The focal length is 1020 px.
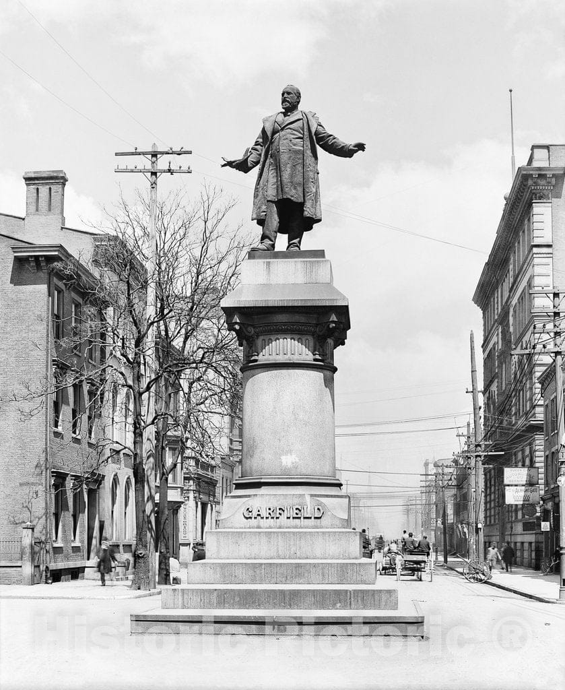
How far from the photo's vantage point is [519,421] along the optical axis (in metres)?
65.8

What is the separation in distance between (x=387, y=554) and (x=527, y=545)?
17297mm

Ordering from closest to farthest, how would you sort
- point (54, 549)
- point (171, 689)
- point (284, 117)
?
point (171, 689) < point (284, 117) < point (54, 549)

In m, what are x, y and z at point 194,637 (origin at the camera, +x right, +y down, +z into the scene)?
(-0.97, 3.21, 11.16)

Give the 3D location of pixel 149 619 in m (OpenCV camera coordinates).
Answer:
(-1.48, 3.07, 11.38)

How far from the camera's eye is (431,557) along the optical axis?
44.0 m

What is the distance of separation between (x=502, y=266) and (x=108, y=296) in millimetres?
48987

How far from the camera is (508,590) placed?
36.7 metres

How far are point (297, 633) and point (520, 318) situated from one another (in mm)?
57018

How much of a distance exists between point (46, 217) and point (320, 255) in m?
37.0

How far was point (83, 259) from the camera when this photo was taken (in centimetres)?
4794

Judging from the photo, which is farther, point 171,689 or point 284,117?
point 284,117

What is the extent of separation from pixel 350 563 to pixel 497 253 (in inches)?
2586

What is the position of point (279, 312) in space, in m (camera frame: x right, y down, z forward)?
(-0.04, -0.42, 13.52)

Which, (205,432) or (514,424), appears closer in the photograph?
(205,432)

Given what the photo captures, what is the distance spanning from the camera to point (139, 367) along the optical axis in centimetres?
3038

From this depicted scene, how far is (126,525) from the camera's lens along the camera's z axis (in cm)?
5306

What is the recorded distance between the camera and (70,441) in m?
41.3

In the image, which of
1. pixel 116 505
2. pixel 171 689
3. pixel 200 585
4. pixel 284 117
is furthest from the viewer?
pixel 116 505

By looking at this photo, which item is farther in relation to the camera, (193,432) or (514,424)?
(514,424)

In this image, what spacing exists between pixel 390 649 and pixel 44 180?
136 ft

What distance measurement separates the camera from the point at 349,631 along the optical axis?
11.1 m

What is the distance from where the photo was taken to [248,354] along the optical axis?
1376cm
